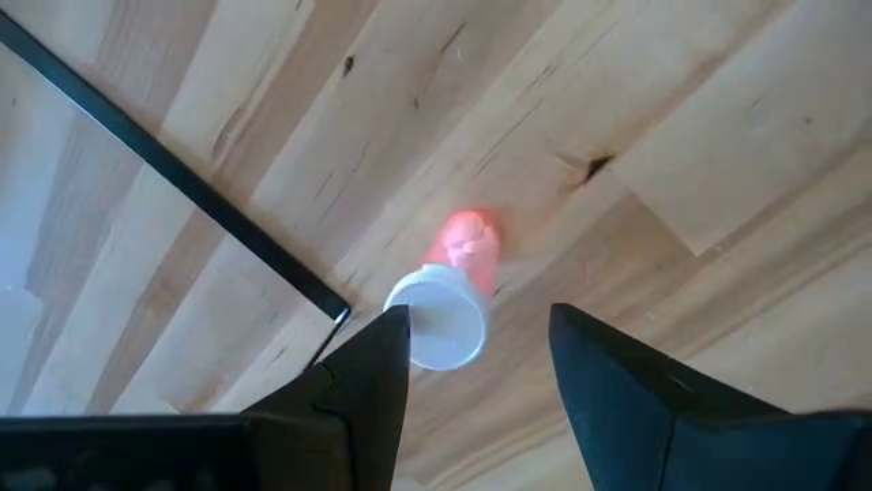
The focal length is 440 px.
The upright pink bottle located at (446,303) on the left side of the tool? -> yes
